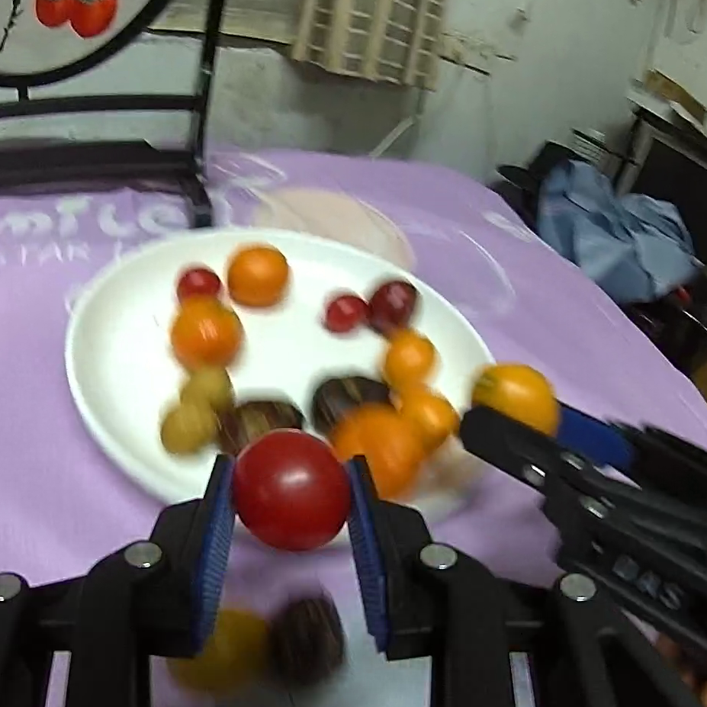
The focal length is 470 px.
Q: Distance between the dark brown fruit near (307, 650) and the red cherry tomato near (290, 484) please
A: 3.2 in.
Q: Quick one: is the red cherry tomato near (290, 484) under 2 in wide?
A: Yep.
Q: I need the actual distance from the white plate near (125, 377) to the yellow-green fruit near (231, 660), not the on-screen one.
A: 6.5 in.
